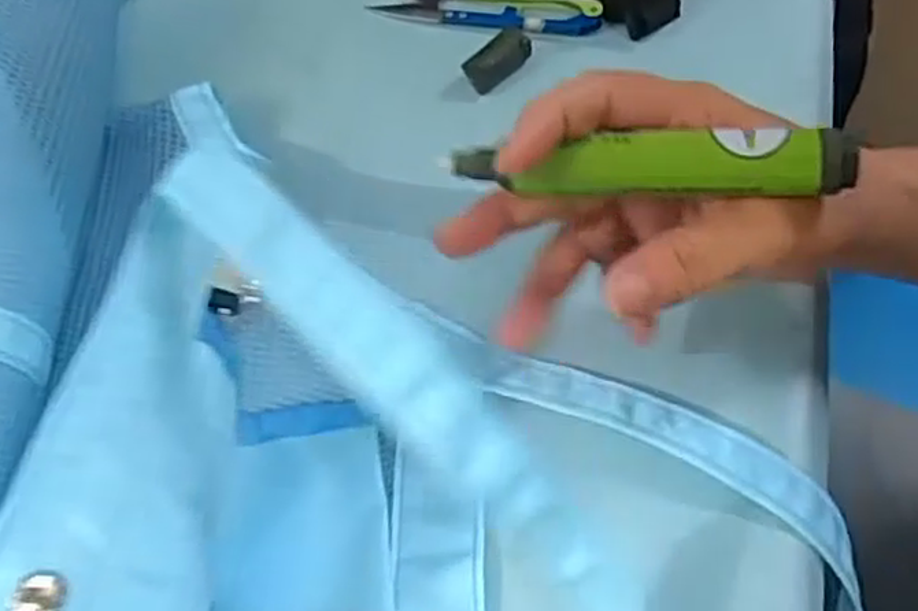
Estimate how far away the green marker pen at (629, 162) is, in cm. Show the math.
Edges: (450, 162), (858, 162)
True size parallel to the image plane ≈ 11.8 cm
Size in pixels = 858 − 450 = 408 px
Focal length ≈ 940 px
Distance = focal length × true size ÷ size in pixels = 940 × 11.8 ÷ 408 = 27.2 cm
